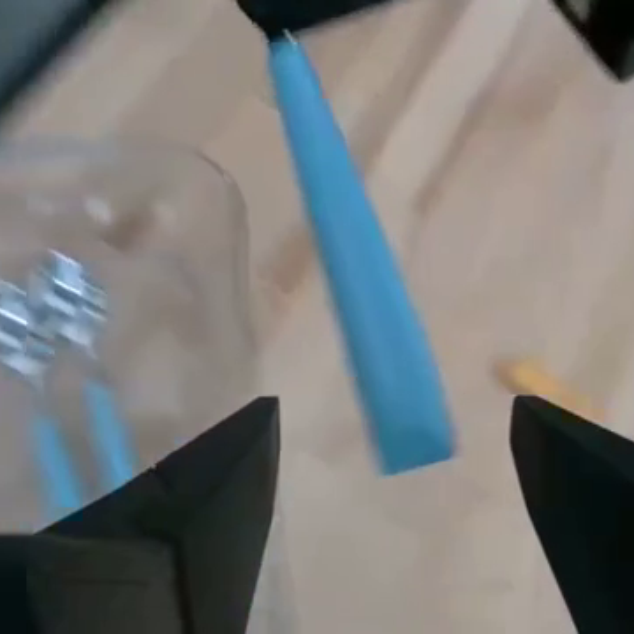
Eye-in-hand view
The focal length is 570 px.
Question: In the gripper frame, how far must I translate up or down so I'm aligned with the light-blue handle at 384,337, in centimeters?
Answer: 1.7 cm up

